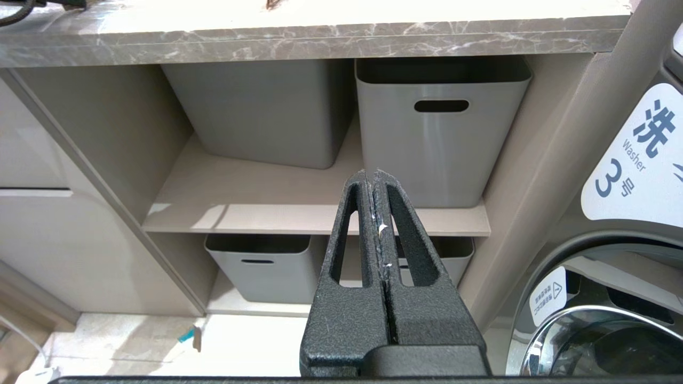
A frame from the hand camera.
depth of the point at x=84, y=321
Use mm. ~1058 mm
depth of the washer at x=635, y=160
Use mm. ~319 mm
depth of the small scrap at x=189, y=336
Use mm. ~995 mm
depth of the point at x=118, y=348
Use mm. ~997 mm
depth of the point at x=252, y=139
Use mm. ~782 mm
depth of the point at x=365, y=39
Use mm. ~360 mm
